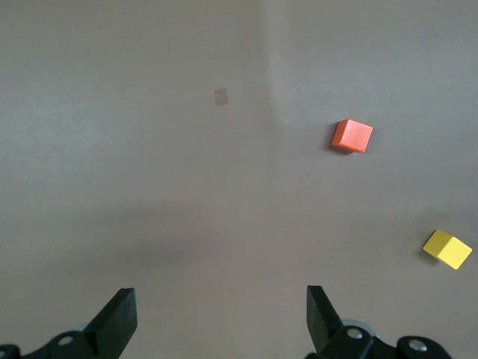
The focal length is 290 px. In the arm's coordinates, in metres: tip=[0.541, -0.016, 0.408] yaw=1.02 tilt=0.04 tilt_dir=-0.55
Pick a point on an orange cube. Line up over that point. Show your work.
Orange cube: pixel (352, 134)
Spot straight below the gripper: (236, 187)
Gap right in the image ≈ 0.213 m
Gap up in the image ≈ 0.098 m
Image right, in the arm's axes = (cos(yaw), sin(yaw)) = (cos(1.02), sin(1.02)) = (0.523, 0.852)
Image up, in the arm's axes = (-sin(yaw), cos(yaw)) = (-0.852, 0.523)
Move = gap right × image right + gap up × image up = 0.213 × (0.523, 0.852) + 0.098 × (-0.852, 0.523) = (0.028, 0.233) m
Target = tip + move = (0.541, -0.016) + (0.028, 0.233) = (0.569, 0.217) m
Length of the move = √(0.028² + 0.233²) = 0.235 m
Lined up before the move (within 0.02 m)? 0.235 ≥ 0.02, so no
